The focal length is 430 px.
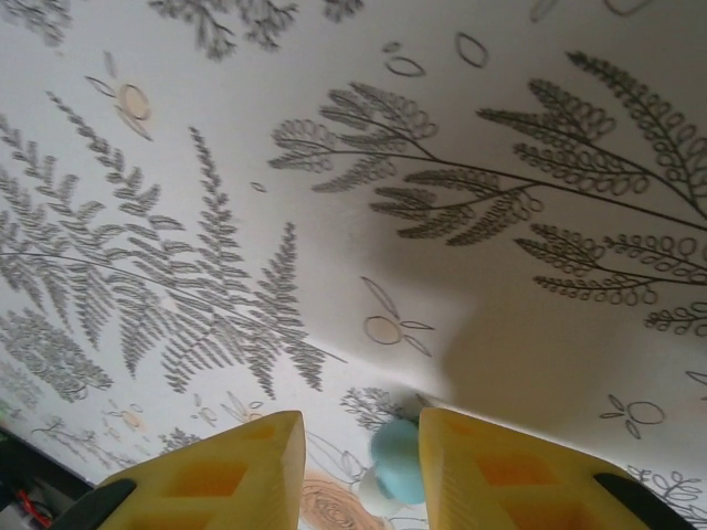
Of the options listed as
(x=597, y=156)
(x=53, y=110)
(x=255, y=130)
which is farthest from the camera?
(x=53, y=110)

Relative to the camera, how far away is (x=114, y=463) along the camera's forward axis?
22.2 centimetres

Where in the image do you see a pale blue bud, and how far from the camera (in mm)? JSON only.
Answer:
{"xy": [394, 455], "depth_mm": 98}

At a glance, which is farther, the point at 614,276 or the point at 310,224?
the point at 310,224

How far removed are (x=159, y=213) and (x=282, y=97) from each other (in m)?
0.05

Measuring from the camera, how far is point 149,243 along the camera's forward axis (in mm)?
116

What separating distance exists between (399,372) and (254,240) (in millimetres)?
45

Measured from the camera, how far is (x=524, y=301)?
7.8 centimetres

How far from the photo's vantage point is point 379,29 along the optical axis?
0.07m

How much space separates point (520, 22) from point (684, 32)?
1.9 cm

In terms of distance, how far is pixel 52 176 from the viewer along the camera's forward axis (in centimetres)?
11.9

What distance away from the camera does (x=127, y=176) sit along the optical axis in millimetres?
106

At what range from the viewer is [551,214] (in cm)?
6.9

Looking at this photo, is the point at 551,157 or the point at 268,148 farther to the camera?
the point at 268,148

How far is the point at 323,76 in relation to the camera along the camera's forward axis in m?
0.07

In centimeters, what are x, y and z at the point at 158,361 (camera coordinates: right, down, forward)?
(-6.8, 3.3, 14.7)

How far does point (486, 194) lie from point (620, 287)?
0.087 ft

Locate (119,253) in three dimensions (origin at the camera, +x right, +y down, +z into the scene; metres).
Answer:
(-0.069, -0.003, 0.124)
